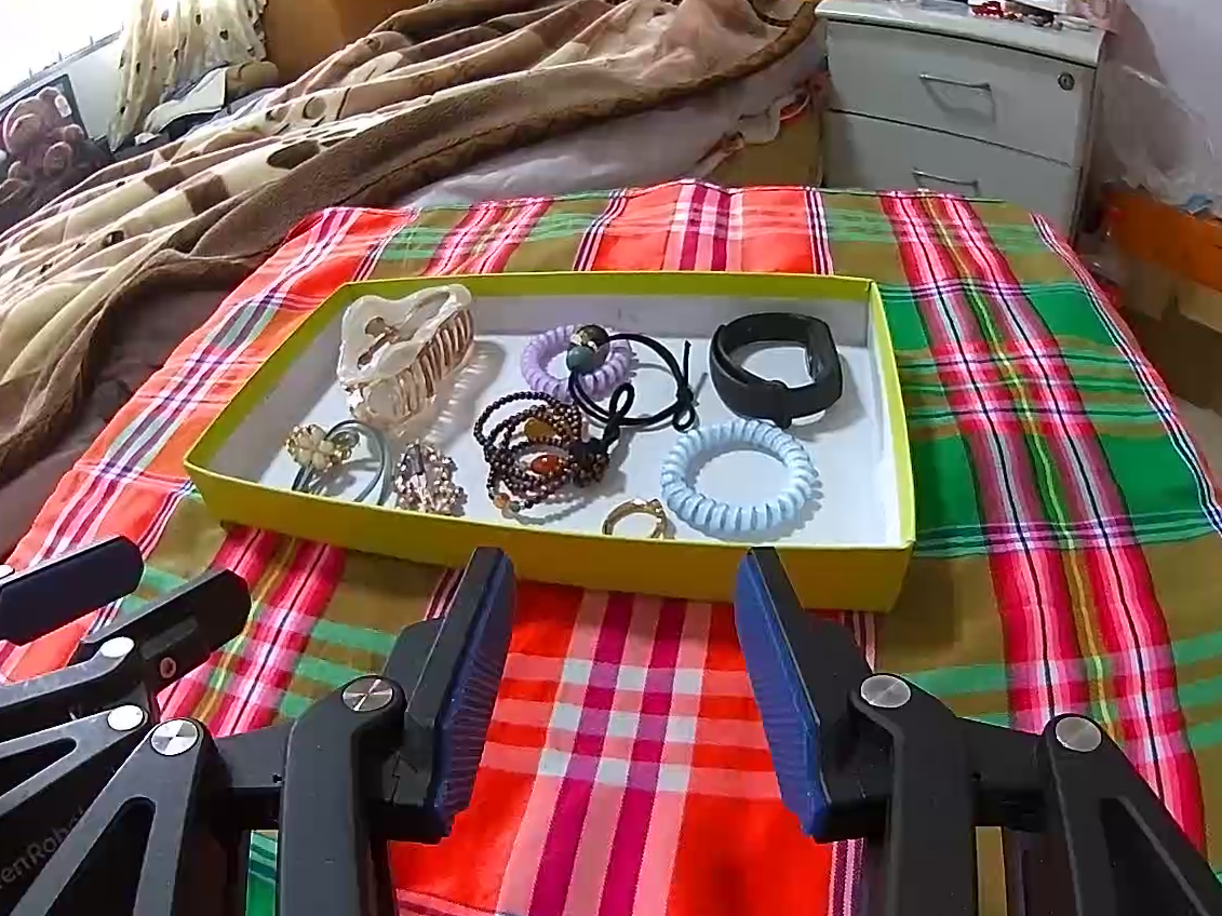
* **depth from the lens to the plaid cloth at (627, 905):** 13.4 centimetres
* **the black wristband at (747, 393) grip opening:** 5.3 centimetres
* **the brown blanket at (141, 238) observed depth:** 69.8 centimetres
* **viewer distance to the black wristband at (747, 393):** 25.9 centimetres
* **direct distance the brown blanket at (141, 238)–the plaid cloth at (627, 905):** 91.8 centimetres
